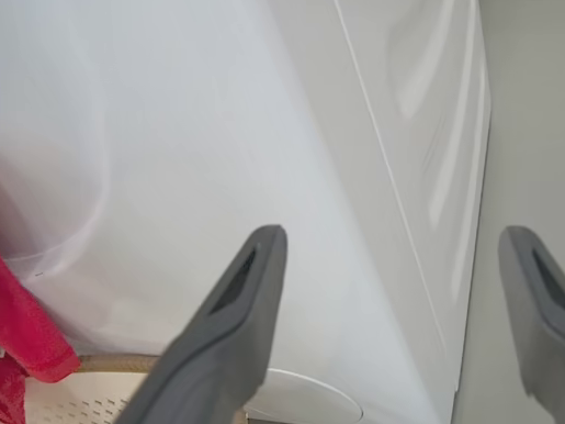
Operator: Estimate the distance from the camera to the spot at <60, 2>.
Robot: Around 0.204 m.
Operator: How far into the scene is the spot at <529, 159>, counting from the camera?
Robot: Around 0.610 m.
Operator: Which one is closer to the lens, the spot at <472, 308> or the spot at <336, 92>, in this image?
Robot: The spot at <336, 92>.
Operator: For this photo, is the spot at <298, 2> or the spot at <91, 149> closer to the camera?
Robot: The spot at <298, 2>.
Operator: Judge whether the spot at <469, 225> lies more than 0.7 m away from the camera.
Robot: No.
Operator: So how far is the spot at <472, 308> from the spot at <336, 92>?
Robot: Around 0.353 m.
